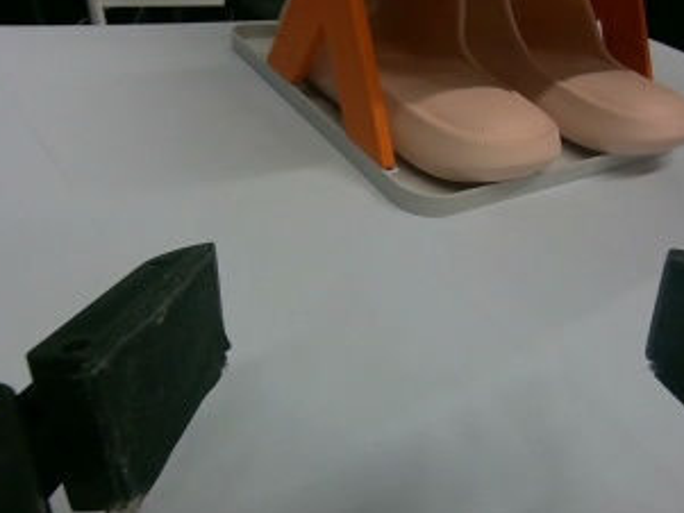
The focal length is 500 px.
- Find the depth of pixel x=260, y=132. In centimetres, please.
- 28.2 cm
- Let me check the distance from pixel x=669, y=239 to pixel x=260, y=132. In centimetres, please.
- 22.6 cm
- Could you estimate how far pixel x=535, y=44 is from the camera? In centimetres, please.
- 34.7 cm
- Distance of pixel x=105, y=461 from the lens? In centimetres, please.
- 6.8 cm
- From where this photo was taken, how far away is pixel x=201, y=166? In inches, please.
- 9.8 in
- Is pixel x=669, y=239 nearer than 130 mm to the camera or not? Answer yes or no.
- no
